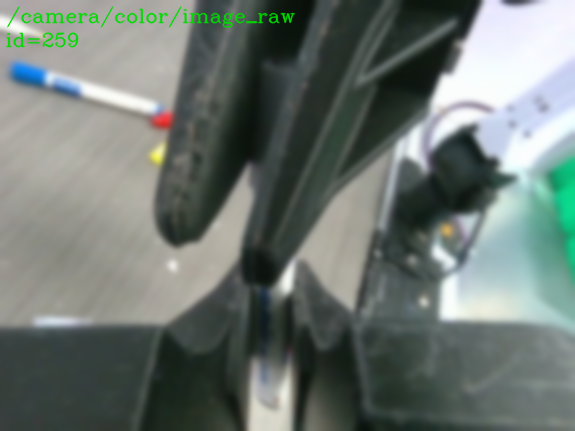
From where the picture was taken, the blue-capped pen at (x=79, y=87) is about 15 inches away.
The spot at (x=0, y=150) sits 13 inches from the camera.
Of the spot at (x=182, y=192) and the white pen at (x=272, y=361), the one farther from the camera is the white pen at (x=272, y=361).
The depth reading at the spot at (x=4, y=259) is 12 inches.
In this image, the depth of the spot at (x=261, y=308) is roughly 4 inches.
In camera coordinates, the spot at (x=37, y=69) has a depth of 15 inches.
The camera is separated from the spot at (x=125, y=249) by 13 inches.
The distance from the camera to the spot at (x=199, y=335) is 3 inches.
